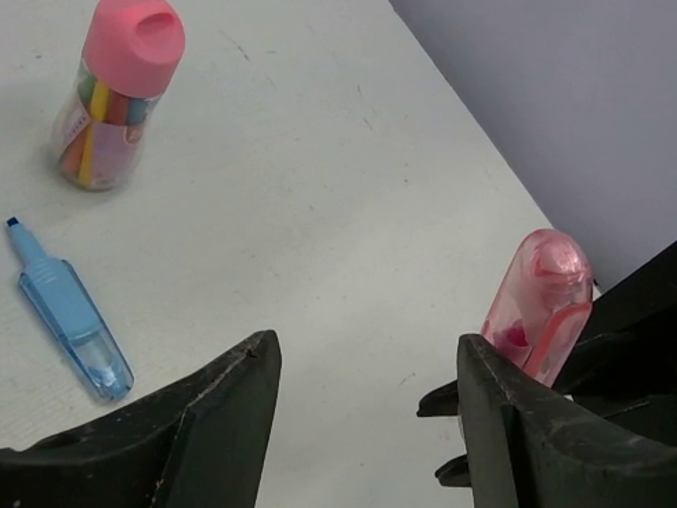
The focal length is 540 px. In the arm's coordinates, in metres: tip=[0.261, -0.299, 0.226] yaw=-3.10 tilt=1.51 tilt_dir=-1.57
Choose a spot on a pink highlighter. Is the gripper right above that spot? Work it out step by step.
Pink highlighter: pixel (542, 305)
Spot straight below the gripper: (366, 344)
Gap right in the picture ≈ 0.005 m
Gap up in the picture ≈ -0.013 m (measured in the arm's xy plane; from this camera angle, the point appears above the landing spot)
Picture right, in the arm's axes = (cos(yaw), sin(yaw)) = (cos(-3.10), sin(-3.10)) = (-0.999, -0.042)
Picture up, in the arm's axes = (-sin(yaw), cos(yaw)) = (0.042, -0.999)
Move = gap right × picture right + gap up × picture up = 0.005 × (-0.999, -0.042) + (-0.013) × (0.042, -0.999) = (-0.006, 0.013) m
Goal = tip + move = (0.261, -0.299) + (-0.006, 0.013) = (0.255, -0.286) m
Length of the move = √((-0.006)² + 0.013²) = 0.014 m
Lined up (within 0.02 m)? 0.014 < 0.02, so yes
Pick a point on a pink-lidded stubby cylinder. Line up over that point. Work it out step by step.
Pink-lidded stubby cylinder: pixel (134, 47)
Spot straight below the gripper: (366, 344)
Gap right in the picture ≈ -0.086 m
Gap up in the picture ≈ 0.162 m
Picture right, in the arm's axes = (cos(yaw), sin(yaw)) = (cos(-3.10), sin(-3.10)) = (-0.999, -0.042)
Picture up, in the arm's axes = (-sin(yaw), cos(yaw)) = (0.042, -0.999)
Move = gap right × picture right + gap up × picture up = -0.086 × (-0.999, -0.042) + 0.162 × (0.042, -0.999) = (0.093, -0.158) m
Goal = tip + move = (0.261, -0.299) + (0.093, -0.158) = (0.354, -0.457) m
Length of the move = √(0.093² + (-0.158)²) = 0.183 m
Lined up already (within 0.02 m)? 0.183 ≥ 0.02, so no
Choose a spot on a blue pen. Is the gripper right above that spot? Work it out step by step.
Blue pen: pixel (51, 285)
Spot straight below the gripper: (366, 344)
Gap right in the picture ≈ -0.080 m
Gap up in the picture ≈ 0.092 m
Picture right, in the arm's axes = (cos(yaw), sin(yaw)) = (cos(-3.10), sin(-3.10)) = (-0.999, -0.042)
Picture up, in the arm's axes = (-sin(yaw), cos(yaw)) = (0.042, -0.999)
Move = gap right × picture right + gap up × picture up = -0.080 × (-0.999, -0.042) + 0.092 × (0.042, -0.999) = (0.084, -0.089) m
Goal = tip + move = (0.261, -0.299) + (0.084, -0.089) = (0.345, -0.388) m
Length of the move = √(0.084² + (-0.089)²) = 0.122 m
Lined up (within 0.02 m)? 0.122 ≥ 0.02, so no
